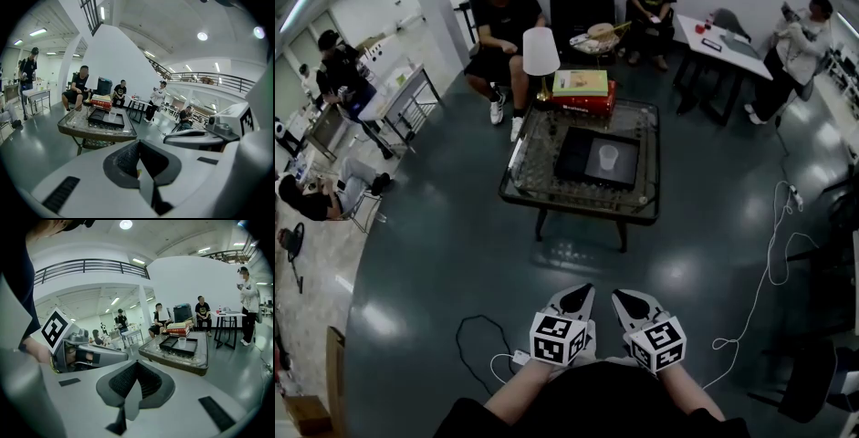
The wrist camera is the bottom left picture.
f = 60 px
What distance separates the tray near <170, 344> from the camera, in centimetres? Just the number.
53.8
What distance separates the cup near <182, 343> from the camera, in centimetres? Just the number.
44.8
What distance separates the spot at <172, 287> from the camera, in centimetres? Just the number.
221.5
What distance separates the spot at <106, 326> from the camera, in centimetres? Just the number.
535.3
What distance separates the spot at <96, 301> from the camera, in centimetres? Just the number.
326.4
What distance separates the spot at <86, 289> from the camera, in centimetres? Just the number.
193.4
